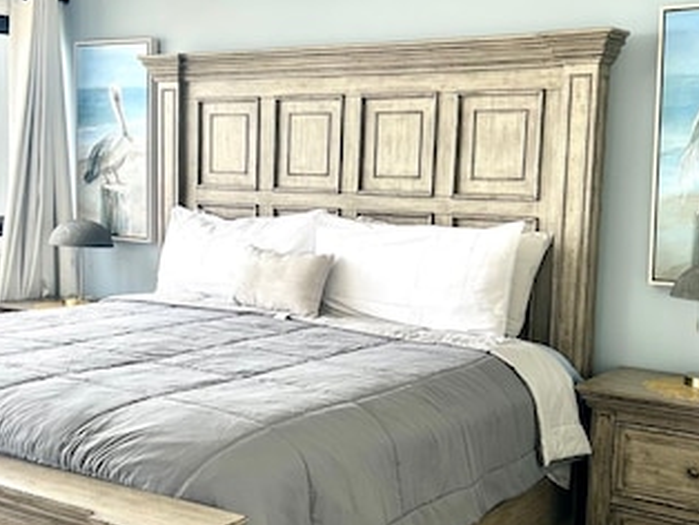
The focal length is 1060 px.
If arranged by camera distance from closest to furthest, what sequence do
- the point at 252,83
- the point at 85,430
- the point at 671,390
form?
the point at 85,430 < the point at 671,390 < the point at 252,83

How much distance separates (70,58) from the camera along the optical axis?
5476mm

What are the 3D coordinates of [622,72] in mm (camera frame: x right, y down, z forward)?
(987, -691, 3990)

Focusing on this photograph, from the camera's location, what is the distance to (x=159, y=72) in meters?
4.99

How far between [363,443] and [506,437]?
810 mm

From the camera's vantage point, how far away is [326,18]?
183 inches

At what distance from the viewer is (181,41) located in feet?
16.6

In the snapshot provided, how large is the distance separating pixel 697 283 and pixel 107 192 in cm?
299

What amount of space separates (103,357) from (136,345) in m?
0.24

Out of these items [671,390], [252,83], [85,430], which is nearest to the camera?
[85,430]

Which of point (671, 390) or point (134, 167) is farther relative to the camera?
point (134, 167)

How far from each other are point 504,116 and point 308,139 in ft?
2.93

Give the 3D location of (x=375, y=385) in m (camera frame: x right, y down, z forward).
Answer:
(0.07, 0.34, 2.94)

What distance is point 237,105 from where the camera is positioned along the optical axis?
480cm

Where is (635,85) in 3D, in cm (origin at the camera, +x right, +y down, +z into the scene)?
(103, -64, 397)

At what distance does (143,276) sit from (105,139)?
0.72 meters

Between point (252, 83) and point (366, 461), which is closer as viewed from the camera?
point (366, 461)

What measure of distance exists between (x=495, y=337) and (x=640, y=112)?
99 centimetres

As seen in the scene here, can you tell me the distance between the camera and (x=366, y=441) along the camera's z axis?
263 centimetres

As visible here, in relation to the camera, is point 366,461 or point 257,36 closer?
point 366,461

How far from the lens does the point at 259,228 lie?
4.52 m

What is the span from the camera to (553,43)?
13.0 feet

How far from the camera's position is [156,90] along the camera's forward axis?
504 centimetres
